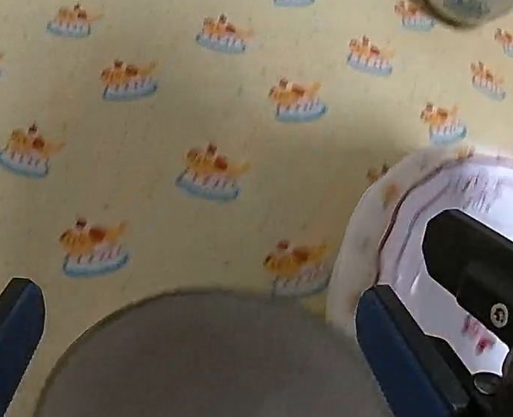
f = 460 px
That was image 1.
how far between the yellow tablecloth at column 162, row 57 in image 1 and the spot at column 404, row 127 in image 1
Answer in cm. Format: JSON {"result_cm": 17.9}
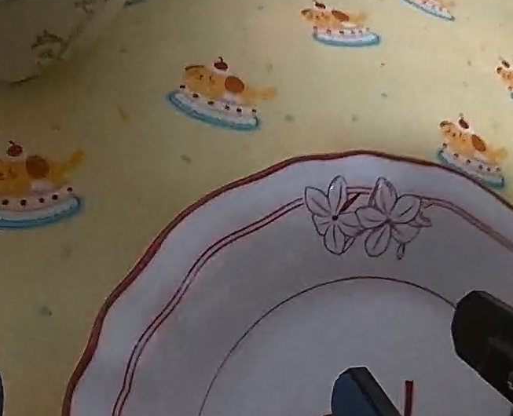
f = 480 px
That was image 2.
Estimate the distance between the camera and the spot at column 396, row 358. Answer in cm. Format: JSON {"result_cm": 14.3}
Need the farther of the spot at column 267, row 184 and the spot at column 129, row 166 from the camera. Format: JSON {"result": "spot at column 129, row 166"}
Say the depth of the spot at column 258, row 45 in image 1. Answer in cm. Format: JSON {"result_cm": 32.1}
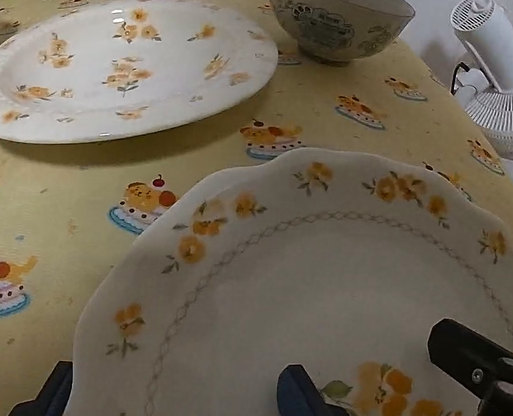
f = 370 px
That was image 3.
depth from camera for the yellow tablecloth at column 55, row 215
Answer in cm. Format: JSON {"result_cm": 15.4}
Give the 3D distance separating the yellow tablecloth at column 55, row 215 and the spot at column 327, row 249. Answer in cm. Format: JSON {"result_cm": 12.5}
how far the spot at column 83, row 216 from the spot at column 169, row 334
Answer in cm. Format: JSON {"result_cm": 8.0}
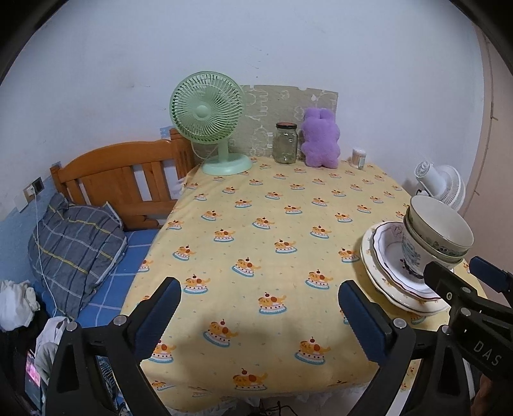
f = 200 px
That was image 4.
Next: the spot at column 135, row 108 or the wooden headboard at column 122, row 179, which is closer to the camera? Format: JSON {"result": "spot at column 135, row 108"}
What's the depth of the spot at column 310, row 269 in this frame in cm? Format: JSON {"result_cm": 30.0}
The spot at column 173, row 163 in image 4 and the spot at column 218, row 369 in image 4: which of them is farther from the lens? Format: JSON {"result": "spot at column 173, row 163 in image 4"}
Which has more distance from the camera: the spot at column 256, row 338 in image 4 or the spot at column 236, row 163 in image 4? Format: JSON {"result": "spot at column 236, row 163 in image 4"}
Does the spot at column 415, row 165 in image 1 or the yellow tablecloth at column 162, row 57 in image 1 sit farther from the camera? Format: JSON {"result": "yellow tablecloth at column 162, row 57 in image 1"}
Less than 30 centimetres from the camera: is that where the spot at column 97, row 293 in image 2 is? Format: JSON {"result": true}
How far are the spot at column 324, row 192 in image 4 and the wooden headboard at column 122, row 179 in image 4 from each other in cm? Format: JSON {"result_cm": 84.4}
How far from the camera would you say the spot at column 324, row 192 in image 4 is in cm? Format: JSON {"result_cm": 49.9}
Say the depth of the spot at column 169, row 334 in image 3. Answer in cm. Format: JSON {"result_cm": 11.0}
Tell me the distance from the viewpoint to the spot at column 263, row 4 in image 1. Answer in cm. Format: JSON {"result_cm": 34.1}
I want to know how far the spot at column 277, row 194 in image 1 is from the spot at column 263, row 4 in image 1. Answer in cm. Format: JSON {"result_cm": 16.8}
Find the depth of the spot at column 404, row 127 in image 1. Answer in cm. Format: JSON {"result_cm": 31.3}
